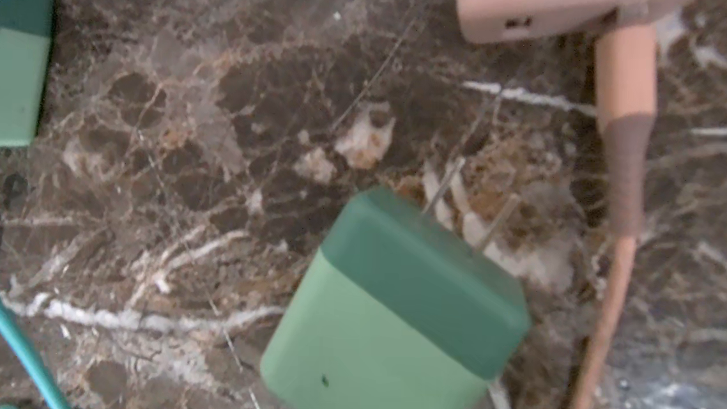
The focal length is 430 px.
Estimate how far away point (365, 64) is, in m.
0.106
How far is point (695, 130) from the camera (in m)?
0.088
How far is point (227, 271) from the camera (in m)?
0.122
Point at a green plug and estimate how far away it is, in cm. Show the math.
Position in the image: (404, 326)
Endpoints: (305, 276), (475, 402)
Size in the image = √((475 − 305)² + (402 − 276)²) = 212 px
True size ≈ 4.0 cm
Distance = focal length × true size ÷ size in the image = 430 × 4.0 ÷ 212 = 8.1 cm
